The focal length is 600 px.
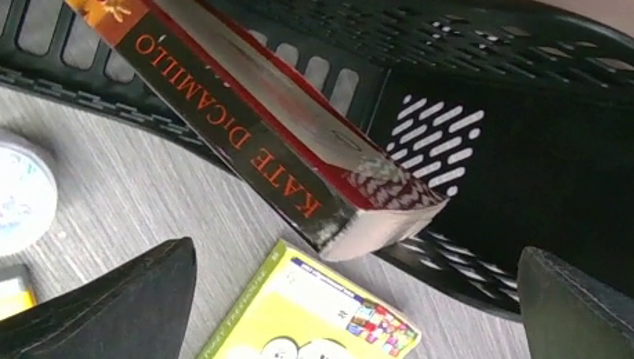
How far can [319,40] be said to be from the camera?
0.403 m

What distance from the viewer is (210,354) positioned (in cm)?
41.8

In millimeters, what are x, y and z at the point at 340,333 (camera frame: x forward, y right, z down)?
(440, 18, 114)

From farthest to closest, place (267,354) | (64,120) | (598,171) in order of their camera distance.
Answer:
(267,354) > (64,120) > (598,171)

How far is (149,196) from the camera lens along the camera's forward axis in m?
0.395

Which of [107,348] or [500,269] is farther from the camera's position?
[500,269]

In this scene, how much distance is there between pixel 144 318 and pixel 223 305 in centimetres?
32.0

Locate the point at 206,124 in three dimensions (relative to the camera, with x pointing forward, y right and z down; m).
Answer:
(0.135, -0.024, -0.012)

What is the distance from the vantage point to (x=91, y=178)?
0.380 m

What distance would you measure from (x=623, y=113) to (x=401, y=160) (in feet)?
0.518

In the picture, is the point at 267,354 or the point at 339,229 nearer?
the point at 339,229

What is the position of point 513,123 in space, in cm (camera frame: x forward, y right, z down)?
(28.6, 9.6, -2.7)

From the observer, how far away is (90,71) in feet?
1.189

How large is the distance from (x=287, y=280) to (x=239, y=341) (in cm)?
5.3

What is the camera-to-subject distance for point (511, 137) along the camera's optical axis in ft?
0.935

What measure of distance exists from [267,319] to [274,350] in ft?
0.081

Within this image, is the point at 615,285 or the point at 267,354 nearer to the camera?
the point at 615,285

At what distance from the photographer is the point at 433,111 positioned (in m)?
0.351

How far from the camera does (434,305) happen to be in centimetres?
50.0

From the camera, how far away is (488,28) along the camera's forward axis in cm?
19.8

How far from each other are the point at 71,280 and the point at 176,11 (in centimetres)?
28.6

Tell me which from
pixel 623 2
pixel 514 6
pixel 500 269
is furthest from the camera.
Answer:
pixel 500 269
